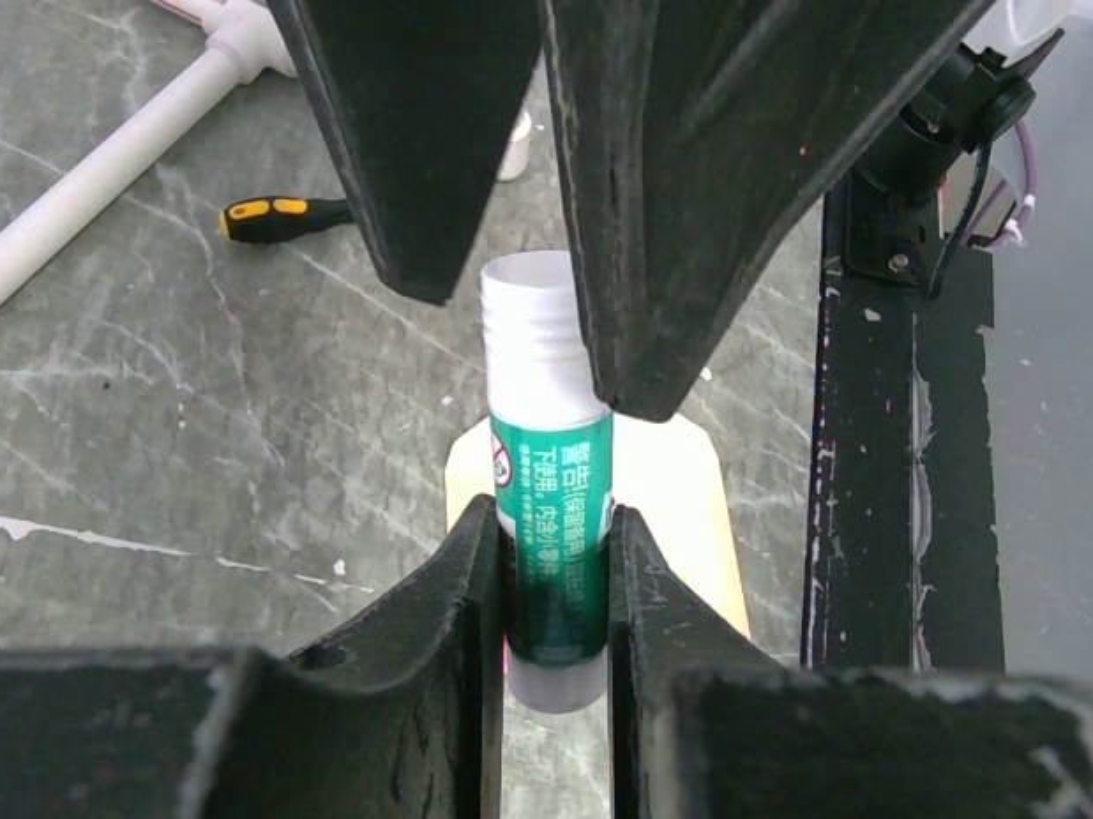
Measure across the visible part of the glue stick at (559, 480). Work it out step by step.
True span ≈ 1.8 cm
Endpoints: (495, 485), (610, 477)
Span in the image = √((610 − 495)² + (485 − 477)²) = 115 px
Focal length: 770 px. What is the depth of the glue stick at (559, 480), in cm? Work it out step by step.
Distance = focal length × true span / span in the image = 770 × 1.8 / 115 = 12.1 cm
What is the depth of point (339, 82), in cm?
9.5
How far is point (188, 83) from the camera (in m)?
0.48
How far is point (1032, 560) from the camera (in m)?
0.46
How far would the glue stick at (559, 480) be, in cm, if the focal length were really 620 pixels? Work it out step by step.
Distance = focal length × true span / span in the image = 620 × 1.8 / 115 = 9.7 cm
